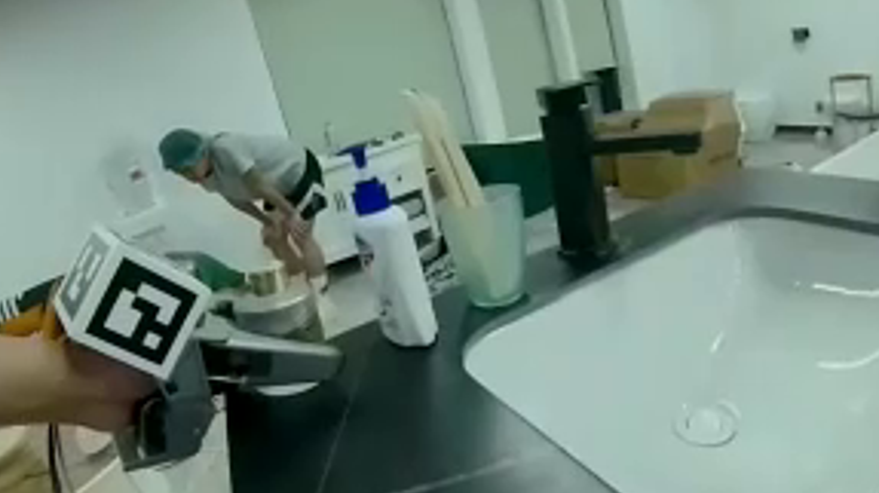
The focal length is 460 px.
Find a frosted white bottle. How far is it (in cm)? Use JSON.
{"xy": [387, 249], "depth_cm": 34.8}
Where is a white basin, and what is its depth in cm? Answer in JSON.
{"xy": [748, 381], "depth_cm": 40.4}
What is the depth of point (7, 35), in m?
2.17
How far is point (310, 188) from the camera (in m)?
2.31
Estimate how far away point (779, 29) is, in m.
3.25
